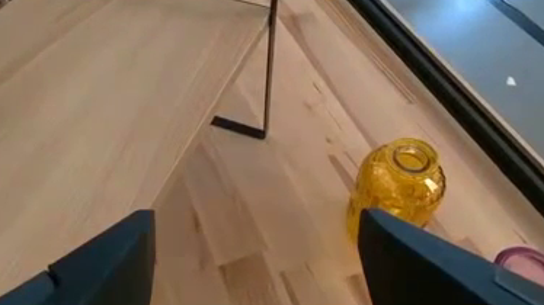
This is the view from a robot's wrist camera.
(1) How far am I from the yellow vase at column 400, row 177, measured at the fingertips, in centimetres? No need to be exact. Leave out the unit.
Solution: 24
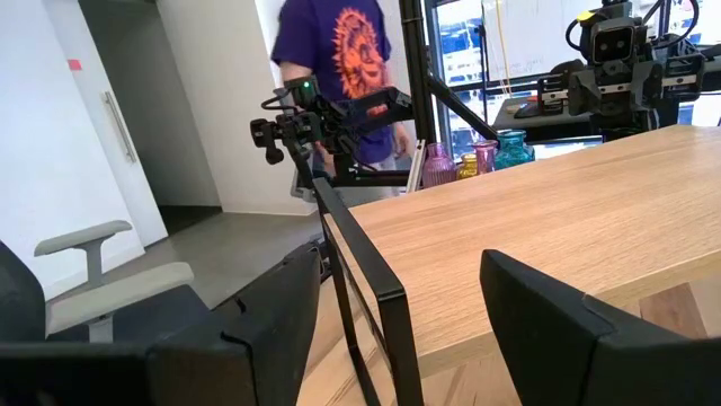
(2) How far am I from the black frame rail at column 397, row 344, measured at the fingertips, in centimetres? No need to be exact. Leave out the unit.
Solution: 4
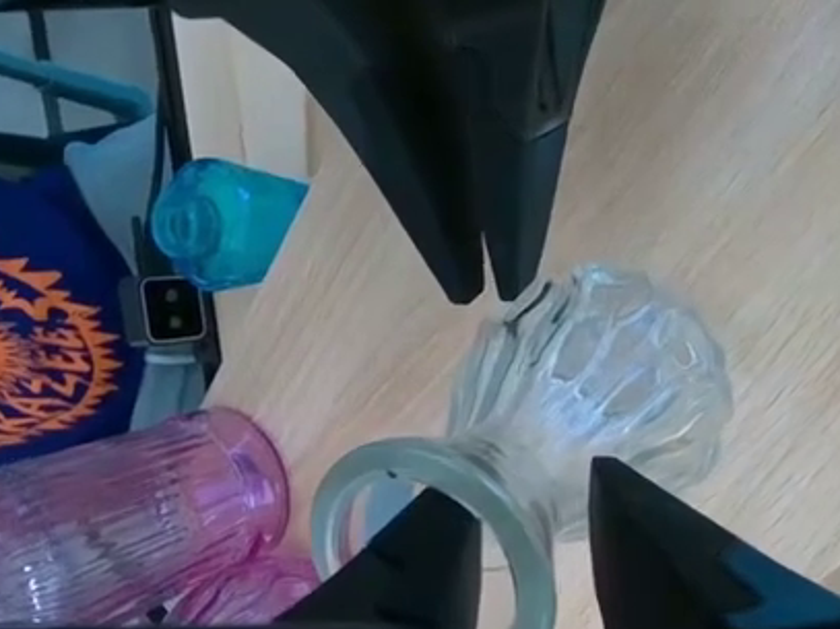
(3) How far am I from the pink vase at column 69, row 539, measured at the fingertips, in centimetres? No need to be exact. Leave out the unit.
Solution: 16
